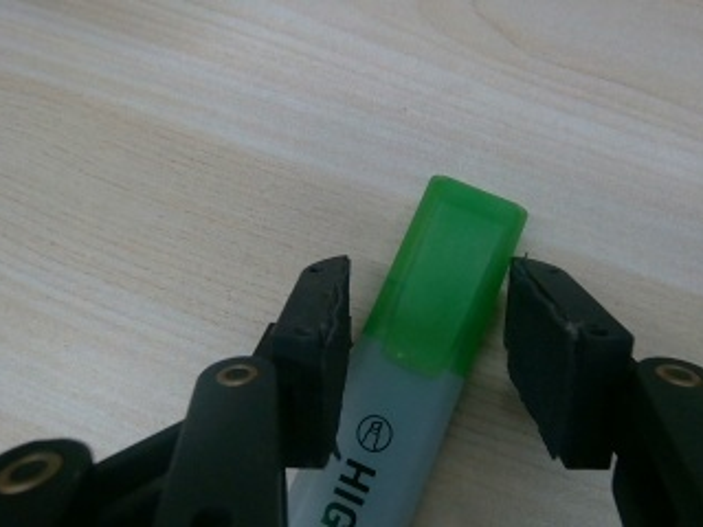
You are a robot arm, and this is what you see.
(1) Say the depth of the surface at (25, 172). (in mm)
Solution: 136 mm
(2) please estimate depth for the surface at (440, 345)
(in mm)
Solution: 99 mm
(3) what depth is the green-capped highlighter @ (440, 297) at
(in mm)
Solution: 101 mm
